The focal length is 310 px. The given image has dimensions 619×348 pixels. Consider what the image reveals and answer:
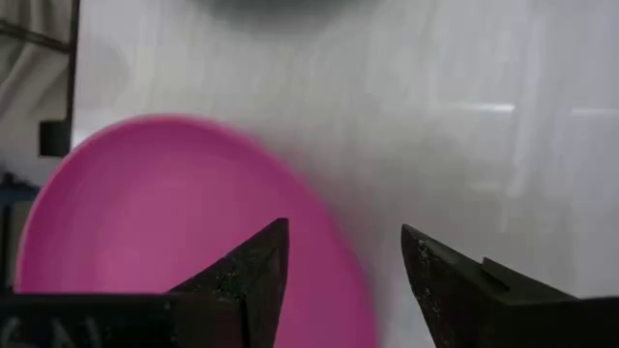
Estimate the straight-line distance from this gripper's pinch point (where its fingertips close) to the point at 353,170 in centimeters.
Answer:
4.2

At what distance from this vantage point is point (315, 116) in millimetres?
150

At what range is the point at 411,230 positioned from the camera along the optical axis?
9.7 cm

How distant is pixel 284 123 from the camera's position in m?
0.16

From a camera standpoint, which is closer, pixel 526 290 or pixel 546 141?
pixel 526 290

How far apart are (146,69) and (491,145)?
192 millimetres

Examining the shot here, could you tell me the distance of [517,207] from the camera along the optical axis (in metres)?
0.12

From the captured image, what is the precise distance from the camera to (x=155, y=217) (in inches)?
7.25

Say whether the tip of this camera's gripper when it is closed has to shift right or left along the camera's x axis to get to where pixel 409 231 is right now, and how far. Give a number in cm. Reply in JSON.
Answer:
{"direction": "right", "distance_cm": 2.0}

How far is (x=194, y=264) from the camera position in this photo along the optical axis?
0.18 meters

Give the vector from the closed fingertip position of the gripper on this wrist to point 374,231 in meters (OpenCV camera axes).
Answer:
(0.019, 0.007, 0.034)

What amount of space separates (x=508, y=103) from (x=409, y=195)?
0.05 meters

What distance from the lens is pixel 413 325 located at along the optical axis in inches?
5.53

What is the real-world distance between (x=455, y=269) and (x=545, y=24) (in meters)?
0.11

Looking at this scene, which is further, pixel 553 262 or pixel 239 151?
pixel 239 151

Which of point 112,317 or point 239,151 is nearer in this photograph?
point 112,317

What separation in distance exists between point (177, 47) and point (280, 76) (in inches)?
2.82

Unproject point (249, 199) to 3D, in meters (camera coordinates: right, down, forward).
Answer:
(-0.033, 0.013, 0.166)

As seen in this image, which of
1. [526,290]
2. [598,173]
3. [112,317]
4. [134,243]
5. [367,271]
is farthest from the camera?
[134,243]

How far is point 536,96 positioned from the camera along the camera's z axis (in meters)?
0.12

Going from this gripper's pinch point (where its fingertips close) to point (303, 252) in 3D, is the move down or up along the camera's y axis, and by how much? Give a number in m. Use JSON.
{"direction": "down", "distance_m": 0.020}

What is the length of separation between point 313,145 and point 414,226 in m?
0.06

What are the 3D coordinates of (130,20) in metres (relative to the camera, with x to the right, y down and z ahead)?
(-0.113, -0.097, 0.194)

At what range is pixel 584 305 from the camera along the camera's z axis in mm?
41

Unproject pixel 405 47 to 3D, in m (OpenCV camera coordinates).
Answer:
(0.041, -0.055, 0.134)

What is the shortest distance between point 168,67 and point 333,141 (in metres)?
0.11

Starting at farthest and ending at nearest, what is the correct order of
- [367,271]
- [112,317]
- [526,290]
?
[367,271]
[526,290]
[112,317]
